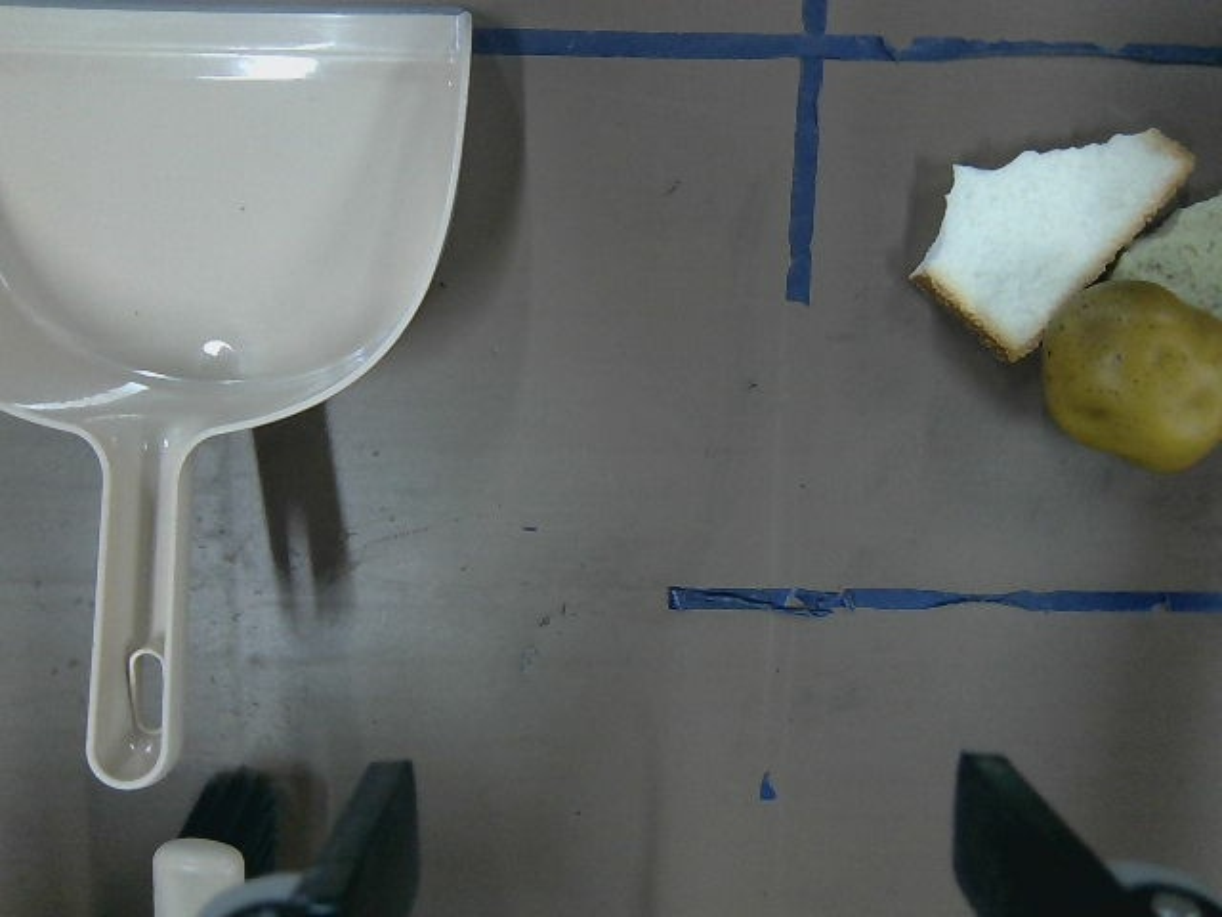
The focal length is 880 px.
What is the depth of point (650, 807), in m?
0.426
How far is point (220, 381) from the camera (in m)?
0.387
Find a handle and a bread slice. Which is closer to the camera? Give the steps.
Handle: at (134, 740), depth ≈ 32.2 cm
Bread slice: at (1033, 228), depth ≈ 36.8 cm
Depths: 32.2 < 36.8
Answer: handle
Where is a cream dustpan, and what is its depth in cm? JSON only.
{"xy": [226, 180], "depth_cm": 37.1}
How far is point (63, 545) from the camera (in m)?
0.400
